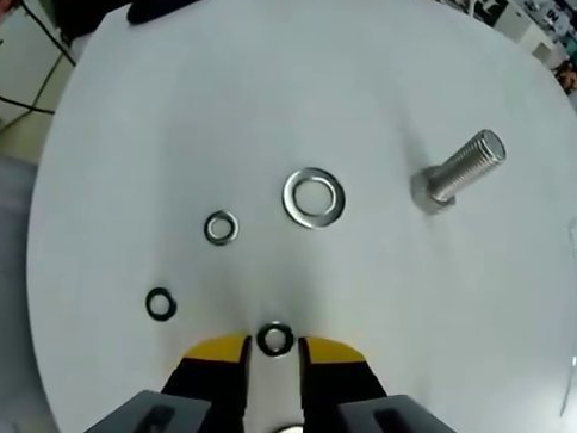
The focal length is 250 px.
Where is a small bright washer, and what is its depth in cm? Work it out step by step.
Location: (222, 227)
Opposite edges: (208, 240), (233, 216)
Span in the image = √((233 − 208)² + (240 − 216)²) = 35 px
True span ≈ 1.9 cm
Depth = focal length × true span ÷ span in the image = 250 × 1.9 ÷ 35 = 13.6 cm
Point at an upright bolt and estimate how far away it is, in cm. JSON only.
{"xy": [458, 173], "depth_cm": 10.1}
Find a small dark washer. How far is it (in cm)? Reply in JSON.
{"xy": [274, 339], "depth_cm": 12.2}
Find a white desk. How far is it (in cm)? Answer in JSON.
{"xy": [113, 152], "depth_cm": 15.2}
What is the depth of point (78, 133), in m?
0.159
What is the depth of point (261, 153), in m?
0.148
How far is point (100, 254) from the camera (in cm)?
13.4
